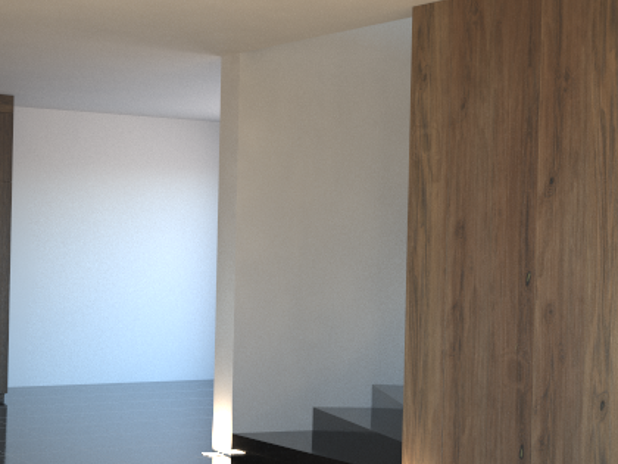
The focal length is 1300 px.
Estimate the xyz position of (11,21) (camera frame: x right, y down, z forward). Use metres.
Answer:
(-1.74, -1.23, 7.51)

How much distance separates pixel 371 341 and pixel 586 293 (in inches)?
125

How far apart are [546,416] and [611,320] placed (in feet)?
1.93

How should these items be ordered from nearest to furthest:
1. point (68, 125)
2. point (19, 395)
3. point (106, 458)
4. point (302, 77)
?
point (106, 458) < point (302, 77) < point (19, 395) < point (68, 125)

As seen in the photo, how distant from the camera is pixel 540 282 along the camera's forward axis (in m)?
6.28

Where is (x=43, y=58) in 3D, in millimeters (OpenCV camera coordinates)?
(-1859, -1221, 9027)

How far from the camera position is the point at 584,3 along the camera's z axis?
20.0 ft

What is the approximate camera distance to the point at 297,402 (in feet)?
29.4

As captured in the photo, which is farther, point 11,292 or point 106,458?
point 11,292

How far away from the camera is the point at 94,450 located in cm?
874

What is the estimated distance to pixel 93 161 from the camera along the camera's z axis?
12797mm

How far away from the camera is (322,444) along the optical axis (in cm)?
840

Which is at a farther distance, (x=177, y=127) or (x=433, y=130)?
(x=177, y=127)

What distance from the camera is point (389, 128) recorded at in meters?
9.12

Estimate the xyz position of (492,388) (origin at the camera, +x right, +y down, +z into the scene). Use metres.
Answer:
(0.88, 0.76, 6.51)

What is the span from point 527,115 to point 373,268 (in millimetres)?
2908

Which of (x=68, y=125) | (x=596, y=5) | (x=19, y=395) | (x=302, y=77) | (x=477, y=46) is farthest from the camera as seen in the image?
(x=68, y=125)

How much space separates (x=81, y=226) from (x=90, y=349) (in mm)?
1232

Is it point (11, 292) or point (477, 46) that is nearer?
point (477, 46)

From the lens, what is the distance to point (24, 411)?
415 inches

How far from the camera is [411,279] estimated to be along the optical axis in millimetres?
6998

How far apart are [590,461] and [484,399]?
0.69 m

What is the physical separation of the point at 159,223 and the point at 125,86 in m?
2.85
